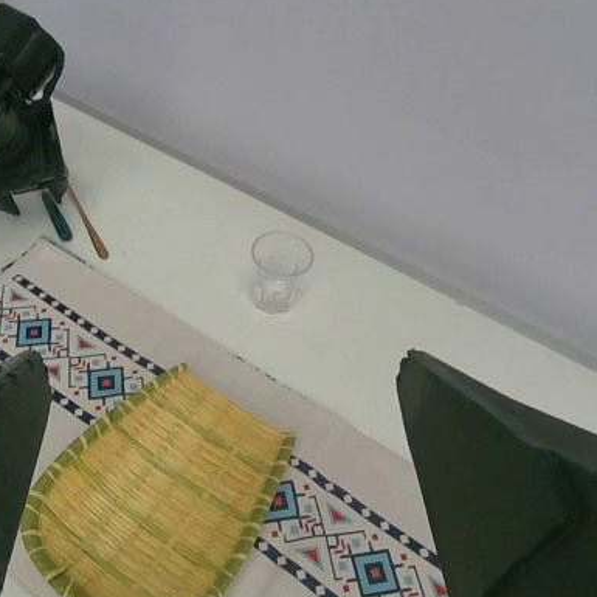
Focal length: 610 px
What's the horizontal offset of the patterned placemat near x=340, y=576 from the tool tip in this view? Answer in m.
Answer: 0.09 metres right
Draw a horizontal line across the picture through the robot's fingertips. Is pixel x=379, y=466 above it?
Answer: No
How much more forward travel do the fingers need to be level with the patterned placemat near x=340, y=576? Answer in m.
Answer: About 0.05 metres
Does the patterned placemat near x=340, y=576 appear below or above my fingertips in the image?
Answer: Below
